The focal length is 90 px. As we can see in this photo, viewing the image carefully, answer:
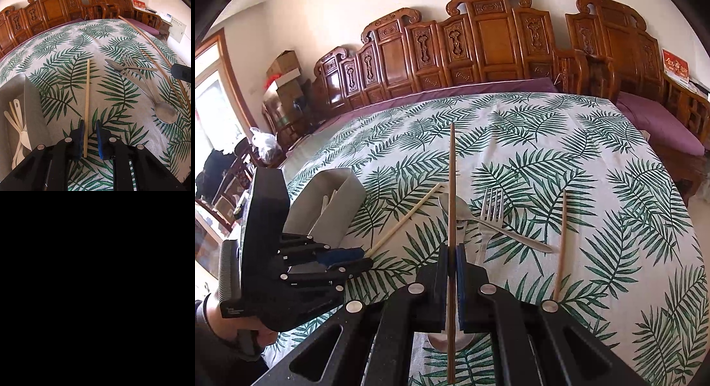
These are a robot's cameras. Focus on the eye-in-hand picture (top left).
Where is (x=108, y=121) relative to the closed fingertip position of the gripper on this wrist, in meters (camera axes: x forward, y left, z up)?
(0.005, -0.028, 0.002)

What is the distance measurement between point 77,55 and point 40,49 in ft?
0.58

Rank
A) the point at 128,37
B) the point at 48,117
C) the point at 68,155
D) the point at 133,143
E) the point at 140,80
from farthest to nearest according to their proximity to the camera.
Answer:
the point at 128,37 → the point at 140,80 → the point at 48,117 → the point at 133,143 → the point at 68,155

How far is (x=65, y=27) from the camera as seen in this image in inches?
14.49

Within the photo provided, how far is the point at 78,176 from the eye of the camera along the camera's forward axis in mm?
90

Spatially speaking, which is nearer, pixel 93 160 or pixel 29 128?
pixel 29 128

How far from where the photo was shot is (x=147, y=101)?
0.482 ft

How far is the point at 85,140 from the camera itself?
0.12 meters

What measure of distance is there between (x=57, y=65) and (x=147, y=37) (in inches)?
7.65

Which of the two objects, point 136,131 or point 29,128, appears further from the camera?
point 136,131

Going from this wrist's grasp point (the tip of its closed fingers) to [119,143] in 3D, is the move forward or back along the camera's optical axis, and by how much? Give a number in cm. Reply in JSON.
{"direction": "back", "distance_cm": 5.8}

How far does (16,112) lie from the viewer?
13.3 cm

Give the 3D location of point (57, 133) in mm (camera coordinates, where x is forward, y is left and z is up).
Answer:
(123, 59, -60)

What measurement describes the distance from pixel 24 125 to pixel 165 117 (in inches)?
10.51

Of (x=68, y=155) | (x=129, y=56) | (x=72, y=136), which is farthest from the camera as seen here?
(x=129, y=56)

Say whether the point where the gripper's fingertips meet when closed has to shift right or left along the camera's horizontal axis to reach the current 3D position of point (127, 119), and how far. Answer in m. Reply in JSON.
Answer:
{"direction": "right", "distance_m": 0.058}

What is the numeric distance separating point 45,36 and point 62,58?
0.963ft

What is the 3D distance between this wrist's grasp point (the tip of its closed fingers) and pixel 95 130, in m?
0.01

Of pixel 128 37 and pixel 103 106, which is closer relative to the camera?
pixel 103 106

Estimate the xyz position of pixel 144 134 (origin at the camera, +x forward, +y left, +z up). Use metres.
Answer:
(0.119, -0.080, -0.061)

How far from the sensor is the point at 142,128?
0.409 feet

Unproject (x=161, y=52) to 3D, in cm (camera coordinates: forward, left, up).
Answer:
(9.0, -9.1, 6.0)

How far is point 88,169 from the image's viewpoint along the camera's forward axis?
9.6 cm

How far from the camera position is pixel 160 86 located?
0.17 m

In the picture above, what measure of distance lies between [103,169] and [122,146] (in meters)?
0.07

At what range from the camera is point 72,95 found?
0.514ft

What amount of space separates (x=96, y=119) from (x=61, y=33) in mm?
406
